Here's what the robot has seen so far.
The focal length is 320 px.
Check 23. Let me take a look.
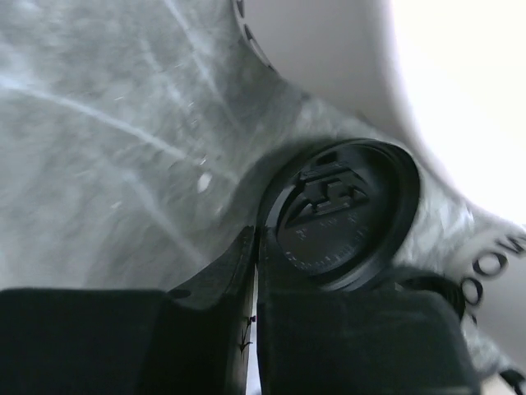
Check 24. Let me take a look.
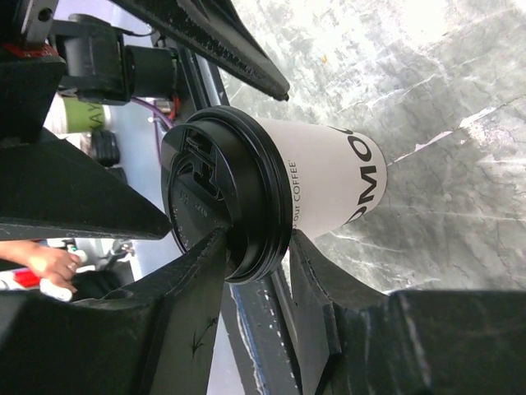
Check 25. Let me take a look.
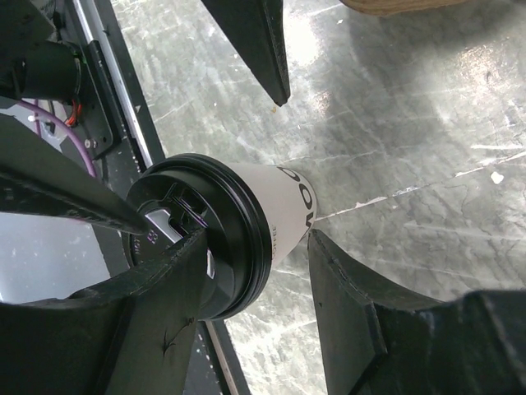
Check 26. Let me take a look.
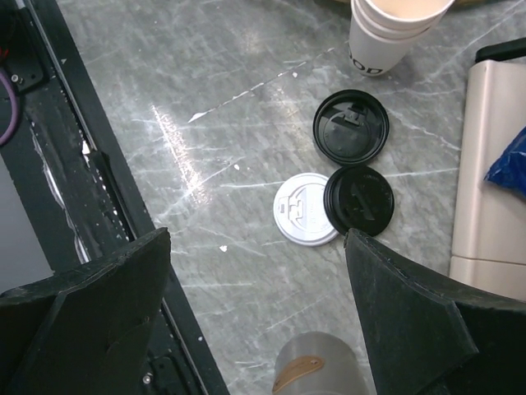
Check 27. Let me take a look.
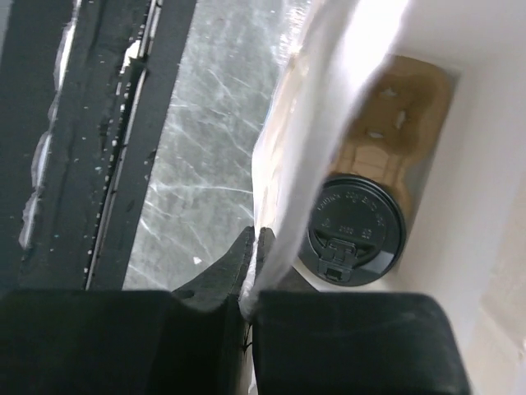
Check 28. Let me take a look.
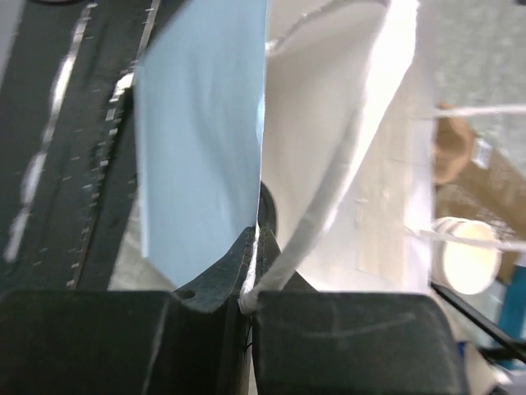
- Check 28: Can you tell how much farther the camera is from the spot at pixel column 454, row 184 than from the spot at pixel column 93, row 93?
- approx. 13.9 centimeters
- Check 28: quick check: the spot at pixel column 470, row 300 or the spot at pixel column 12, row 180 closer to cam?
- the spot at pixel column 12, row 180
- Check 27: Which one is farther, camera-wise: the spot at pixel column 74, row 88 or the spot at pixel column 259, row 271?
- the spot at pixel column 74, row 88
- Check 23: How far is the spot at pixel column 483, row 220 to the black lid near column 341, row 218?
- approx. 11.6 centimeters
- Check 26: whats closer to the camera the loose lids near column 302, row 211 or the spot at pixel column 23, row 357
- the spot at pixel column 23, row 357
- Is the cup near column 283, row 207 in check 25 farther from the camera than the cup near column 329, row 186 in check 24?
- yes
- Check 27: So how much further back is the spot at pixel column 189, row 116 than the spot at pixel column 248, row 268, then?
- approx. 25.9 centimeters
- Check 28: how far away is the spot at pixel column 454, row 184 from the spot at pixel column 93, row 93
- approx. 52.1 centimeters
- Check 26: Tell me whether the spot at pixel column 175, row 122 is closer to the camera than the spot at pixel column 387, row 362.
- no
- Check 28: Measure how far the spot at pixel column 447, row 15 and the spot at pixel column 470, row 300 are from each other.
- approx. 49.8 centimeters
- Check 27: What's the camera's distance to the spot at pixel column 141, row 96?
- approx. 34.5 centimeters
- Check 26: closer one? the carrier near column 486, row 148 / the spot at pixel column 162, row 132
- the carrier near column 486, row 148
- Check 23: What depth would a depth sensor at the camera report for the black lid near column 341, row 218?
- approx. 16.6 centimeters
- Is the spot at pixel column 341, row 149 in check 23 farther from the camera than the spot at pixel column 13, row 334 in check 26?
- yes
